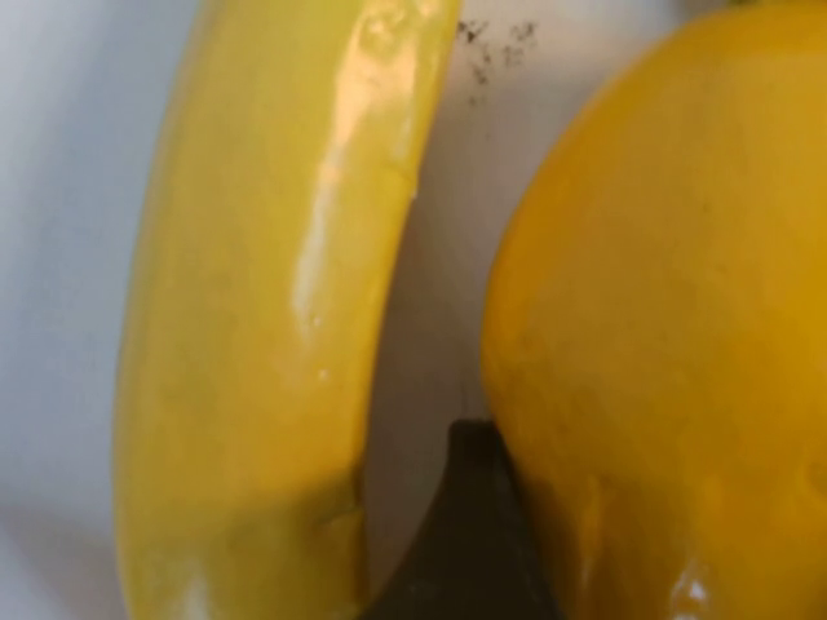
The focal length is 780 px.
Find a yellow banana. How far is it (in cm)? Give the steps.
Pixel: (282, 186)
Endpoints: (132, 283), (378, 323)
Size in the image = √((378 − 132)² + (323 − 283)²) = 249 px
Physical size ≈ 3.4 cm
Distance = focal length × physical size / size in the image = 780 × 3.4 / 249 = 10.7 cm
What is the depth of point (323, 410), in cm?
10.6
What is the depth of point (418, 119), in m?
0.105
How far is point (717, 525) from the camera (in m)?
0.089
